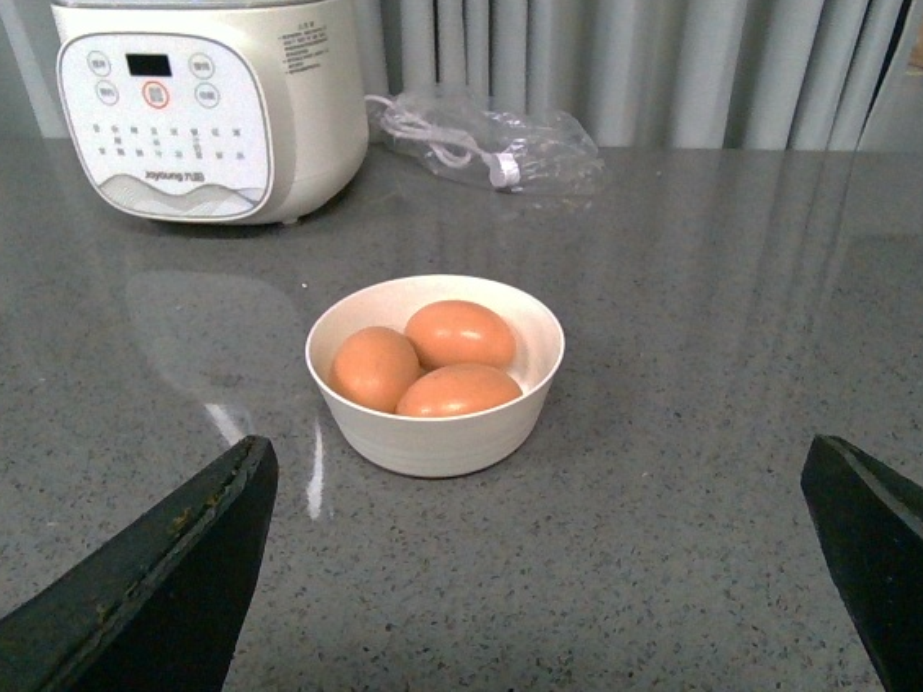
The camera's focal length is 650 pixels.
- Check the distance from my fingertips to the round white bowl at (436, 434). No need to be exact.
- The fingertips are 0.17 m from the round white bowl at (436, 434).
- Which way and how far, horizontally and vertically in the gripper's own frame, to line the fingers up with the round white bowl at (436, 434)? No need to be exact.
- The sideways and vertical offset from the gripper's axis to the round white bowl at (436, 434) is 0.02 m to the left and 0.11 m down.
